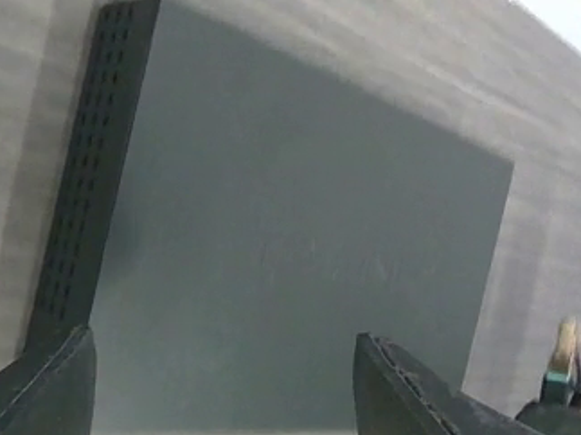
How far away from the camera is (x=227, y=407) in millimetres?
198

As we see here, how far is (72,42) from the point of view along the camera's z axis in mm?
182

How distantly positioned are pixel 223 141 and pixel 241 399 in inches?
2.68

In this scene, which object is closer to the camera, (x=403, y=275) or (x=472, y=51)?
(x=403, y=275)

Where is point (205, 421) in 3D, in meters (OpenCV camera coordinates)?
(-0.022, 0.052, 0.194)

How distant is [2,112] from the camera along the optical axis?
0.17m

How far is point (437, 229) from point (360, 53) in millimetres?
62

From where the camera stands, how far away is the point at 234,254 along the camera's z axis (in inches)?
7.59

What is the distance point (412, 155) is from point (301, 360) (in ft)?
0.23

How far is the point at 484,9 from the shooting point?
300 mm

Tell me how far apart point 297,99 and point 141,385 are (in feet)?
0.27

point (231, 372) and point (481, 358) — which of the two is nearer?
point (231, 372)

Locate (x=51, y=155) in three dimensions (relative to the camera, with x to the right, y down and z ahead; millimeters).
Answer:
(-57, -15, 181)

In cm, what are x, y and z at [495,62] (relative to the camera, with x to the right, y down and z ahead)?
(7.9, -6.0, 30.9)

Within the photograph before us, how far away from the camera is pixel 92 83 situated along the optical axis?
0.18 metres

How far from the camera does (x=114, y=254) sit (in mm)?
168

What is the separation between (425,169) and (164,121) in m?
0.10

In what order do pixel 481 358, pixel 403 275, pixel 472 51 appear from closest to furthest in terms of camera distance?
pixel 403 275 < pixel 472 51 < pixel 481 358

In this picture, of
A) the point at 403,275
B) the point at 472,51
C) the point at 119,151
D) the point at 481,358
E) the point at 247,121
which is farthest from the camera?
the point at 481,358

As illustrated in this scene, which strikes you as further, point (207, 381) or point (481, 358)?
point (481, 358)

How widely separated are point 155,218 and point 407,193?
0.303ft

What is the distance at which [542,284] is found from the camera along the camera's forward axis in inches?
14.24

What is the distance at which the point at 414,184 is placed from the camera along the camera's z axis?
0.788 feet
